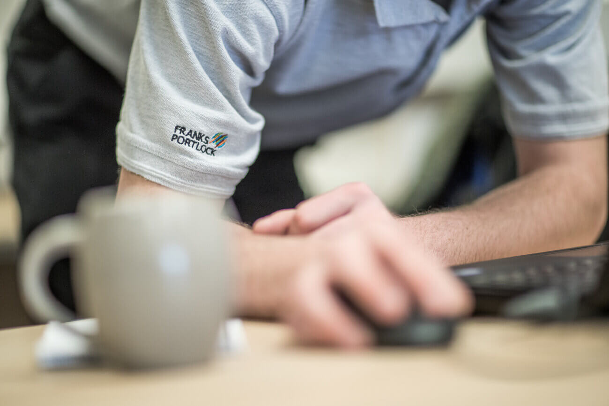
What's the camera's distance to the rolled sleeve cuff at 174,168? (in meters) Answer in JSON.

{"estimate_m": 0.855}

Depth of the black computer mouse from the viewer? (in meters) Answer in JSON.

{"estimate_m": 0.490}

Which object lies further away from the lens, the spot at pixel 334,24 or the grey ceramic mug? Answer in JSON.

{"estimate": "spot at pixel 334,24"}

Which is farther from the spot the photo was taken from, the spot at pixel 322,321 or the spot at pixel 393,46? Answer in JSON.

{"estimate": "spot at pixel 393,46"}

